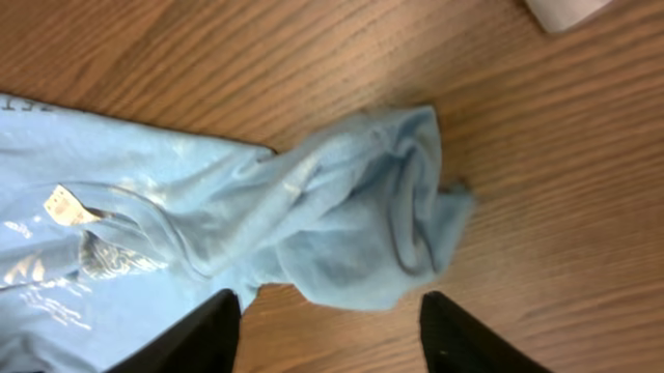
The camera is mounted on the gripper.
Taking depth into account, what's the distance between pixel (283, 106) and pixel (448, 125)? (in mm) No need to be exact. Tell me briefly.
approx 104 millimetres
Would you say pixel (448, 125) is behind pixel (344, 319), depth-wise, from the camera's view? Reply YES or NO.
NO.
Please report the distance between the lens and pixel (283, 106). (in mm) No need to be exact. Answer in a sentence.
It's roughly 219 millimetres from the lens.
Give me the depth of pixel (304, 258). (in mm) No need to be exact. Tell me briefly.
Estimated at 235 millimetres.
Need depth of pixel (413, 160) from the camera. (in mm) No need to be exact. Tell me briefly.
202 millimetres or so.
